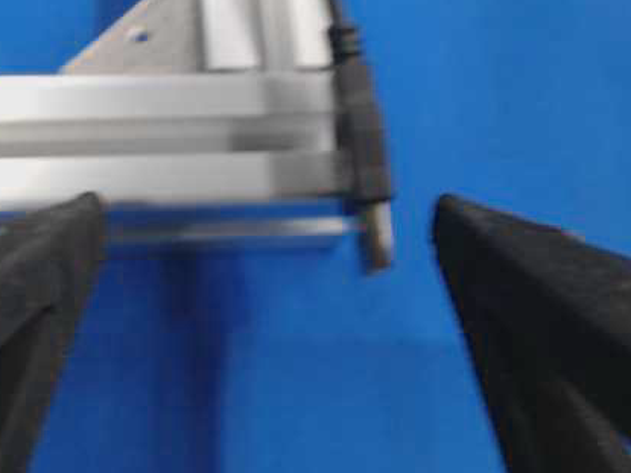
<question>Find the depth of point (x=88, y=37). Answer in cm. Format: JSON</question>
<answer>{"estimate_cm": 21.5}</answer>
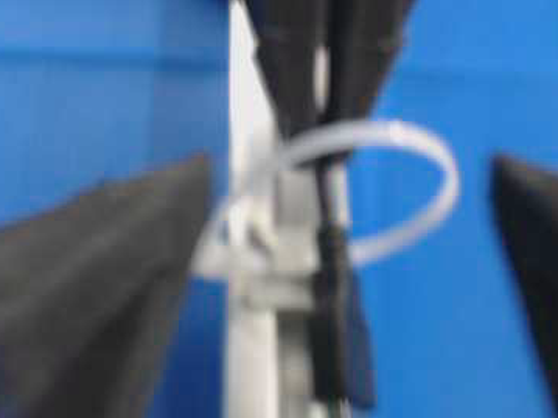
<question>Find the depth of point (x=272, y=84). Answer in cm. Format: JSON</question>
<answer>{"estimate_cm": 19.0}</answer>
